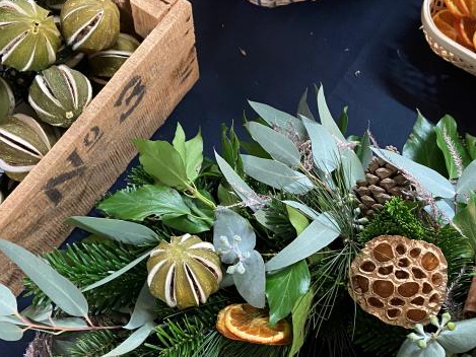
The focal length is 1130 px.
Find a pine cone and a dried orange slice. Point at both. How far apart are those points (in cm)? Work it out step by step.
Pine cone: at (381, 187), depth ≈ 96.1 cm
Dried orange slice: at (256, 326), depth ≈ 93.3 cm
Gap across the image ≈ 15.6 cm
Depth gap = 96.1 - 93.3 = 2.8 cm
Straight-line distance = sqrt(gap across the image^2 + depth gap^2) = sqrt(15.6^2 + 2.8^2) = 15.8 cm
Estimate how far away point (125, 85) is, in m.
1.119
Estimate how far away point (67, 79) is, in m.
1.095
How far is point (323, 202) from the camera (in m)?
0.955
